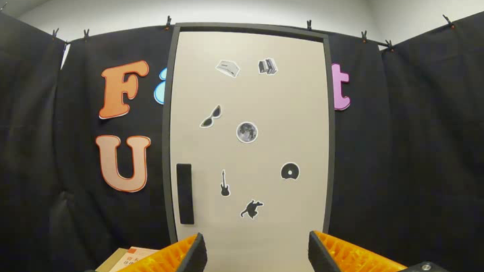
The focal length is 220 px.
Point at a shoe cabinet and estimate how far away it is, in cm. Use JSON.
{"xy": [250, 162], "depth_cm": 45.6}
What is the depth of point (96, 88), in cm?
88.0
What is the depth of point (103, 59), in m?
0.888
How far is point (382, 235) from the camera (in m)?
1.053
